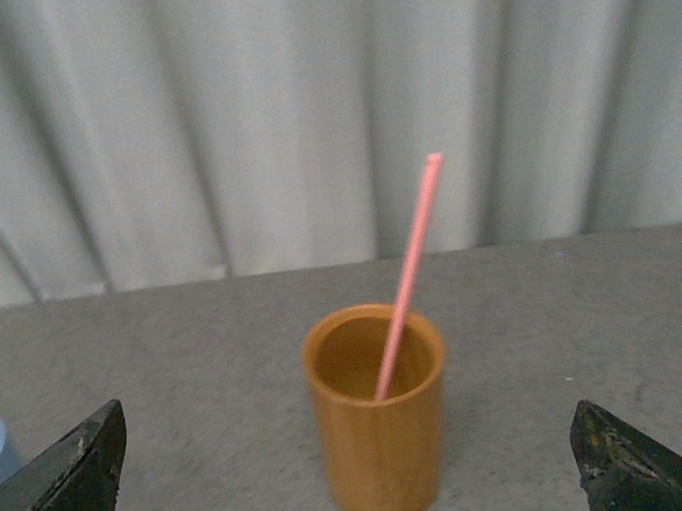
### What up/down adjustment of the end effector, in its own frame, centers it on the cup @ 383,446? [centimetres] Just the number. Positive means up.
-15.5

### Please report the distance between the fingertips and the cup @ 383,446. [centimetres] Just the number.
21.4

